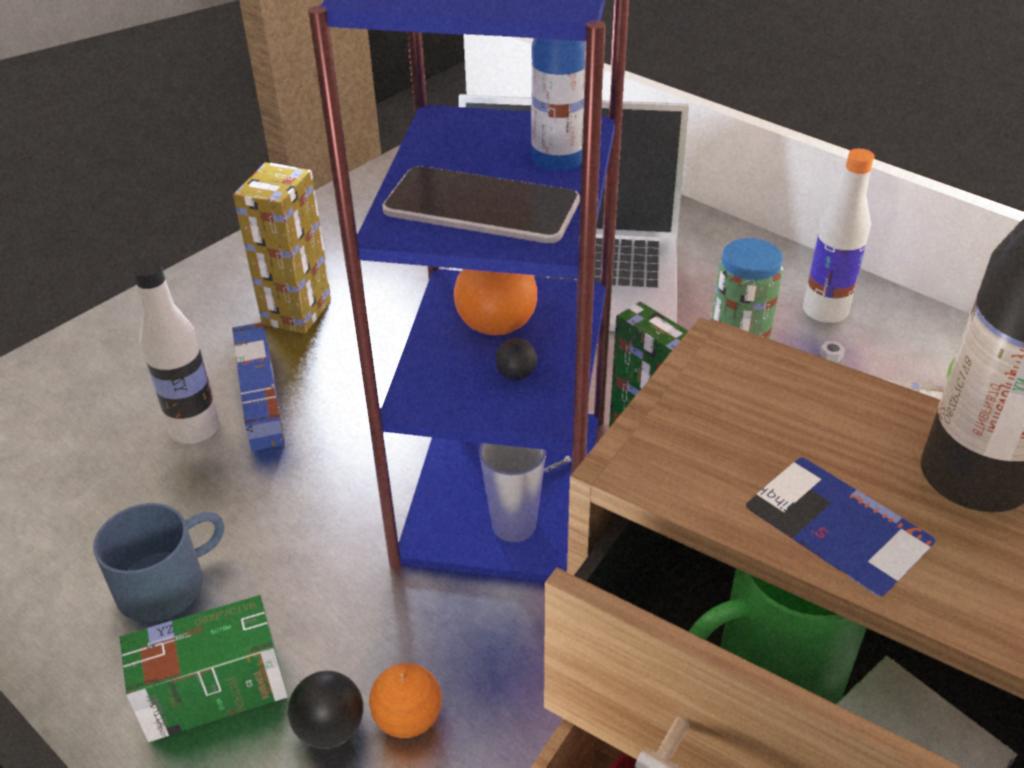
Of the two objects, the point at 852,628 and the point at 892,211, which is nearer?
the point at 852,628

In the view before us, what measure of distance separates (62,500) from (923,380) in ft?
3.36

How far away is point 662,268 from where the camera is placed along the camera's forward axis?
4.823 ft

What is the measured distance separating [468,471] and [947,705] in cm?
65.8

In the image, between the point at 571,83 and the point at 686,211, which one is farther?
the point at 686,211

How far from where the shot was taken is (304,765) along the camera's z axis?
0.94m

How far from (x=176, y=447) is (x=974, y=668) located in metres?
0.96

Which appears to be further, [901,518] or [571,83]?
[571,83]

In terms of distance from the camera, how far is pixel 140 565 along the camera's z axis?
3.626ft

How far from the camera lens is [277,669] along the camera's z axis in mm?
959

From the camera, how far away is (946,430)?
56.5 centimetres

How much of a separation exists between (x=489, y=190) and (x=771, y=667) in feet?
1.52

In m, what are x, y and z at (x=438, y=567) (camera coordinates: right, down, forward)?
(-0.076, 0.190, 1.099)

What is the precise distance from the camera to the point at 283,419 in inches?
50.10

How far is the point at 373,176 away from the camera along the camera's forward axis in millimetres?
1688

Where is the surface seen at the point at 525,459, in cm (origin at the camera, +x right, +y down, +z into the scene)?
(1.4, 7.8, 109.5)

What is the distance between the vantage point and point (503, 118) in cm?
99.7
